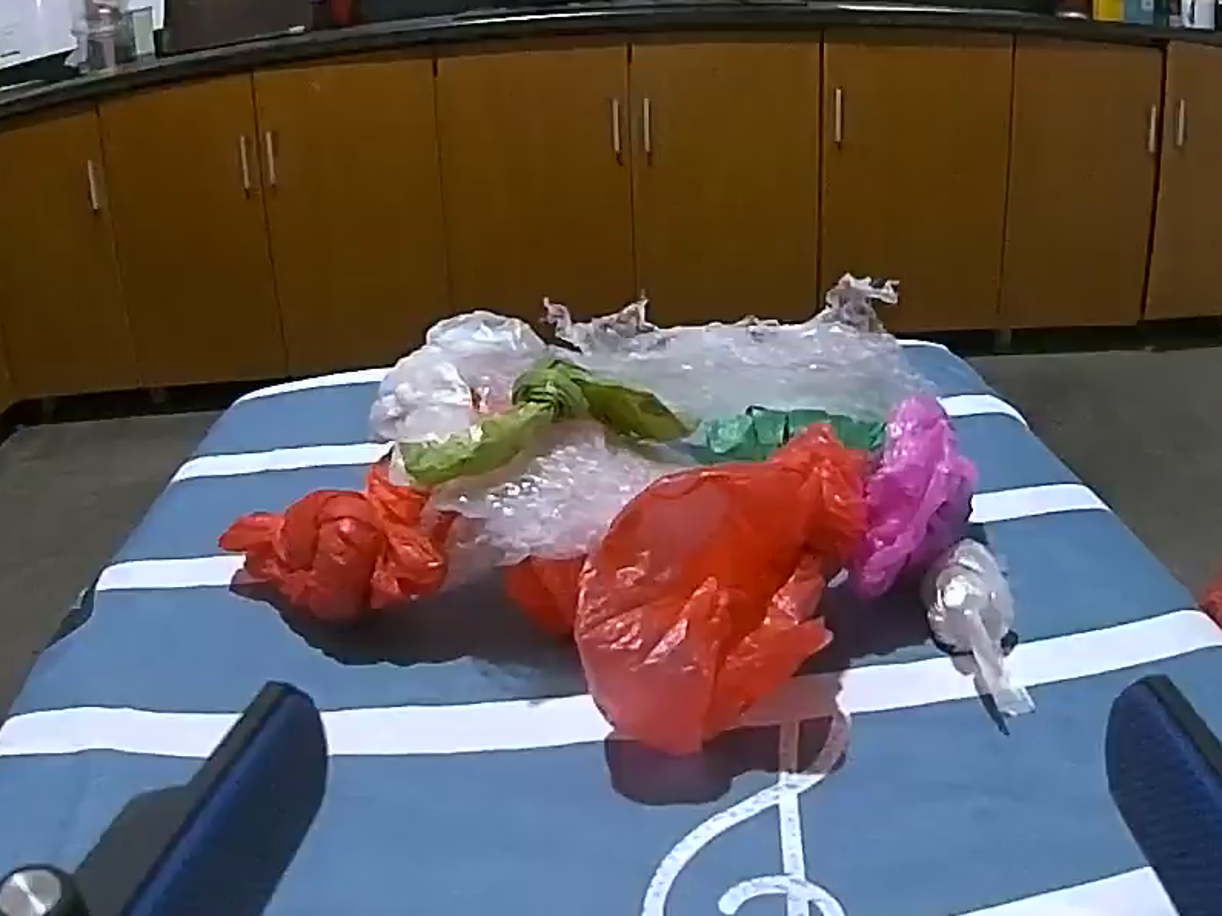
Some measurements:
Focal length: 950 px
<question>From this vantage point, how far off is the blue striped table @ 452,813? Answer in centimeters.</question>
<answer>approx. 30.2 cm</answer>
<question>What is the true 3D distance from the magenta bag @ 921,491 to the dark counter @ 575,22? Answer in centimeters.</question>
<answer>approx. 154.8 cm</answer>
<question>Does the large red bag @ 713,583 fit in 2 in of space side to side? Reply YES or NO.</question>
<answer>NO</answer>
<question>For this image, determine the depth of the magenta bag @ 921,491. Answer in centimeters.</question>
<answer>approx. 39.0 cm</answer>
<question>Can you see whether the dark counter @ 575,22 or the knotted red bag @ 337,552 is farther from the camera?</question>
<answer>the dark counter</answer>
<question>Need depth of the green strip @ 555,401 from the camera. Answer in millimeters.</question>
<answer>approx. 425 mm</answer>
